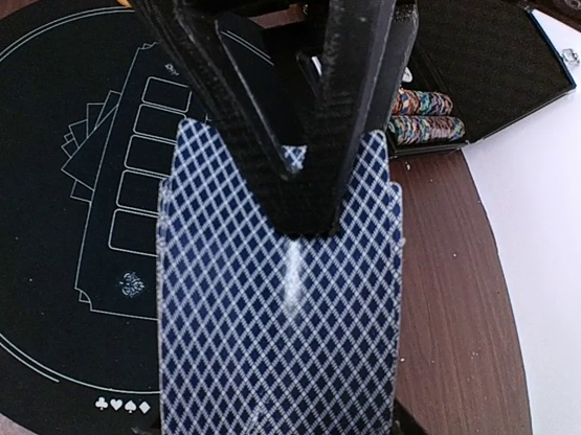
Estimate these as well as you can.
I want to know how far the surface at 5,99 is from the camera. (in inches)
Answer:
~9.1 inches
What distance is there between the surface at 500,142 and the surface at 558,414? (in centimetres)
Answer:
~47.6 centimetres
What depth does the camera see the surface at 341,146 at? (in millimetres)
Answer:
~72 millimetres
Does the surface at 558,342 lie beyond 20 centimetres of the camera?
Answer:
yep
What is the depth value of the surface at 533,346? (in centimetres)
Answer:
~47.2 centimetres
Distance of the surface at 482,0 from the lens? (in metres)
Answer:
~0.449 metres
